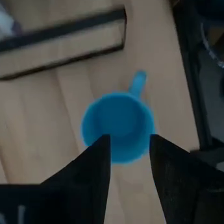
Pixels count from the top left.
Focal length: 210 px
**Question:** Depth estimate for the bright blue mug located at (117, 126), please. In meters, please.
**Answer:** 0.290

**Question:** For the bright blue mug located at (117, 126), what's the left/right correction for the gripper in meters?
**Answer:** left: 0.005

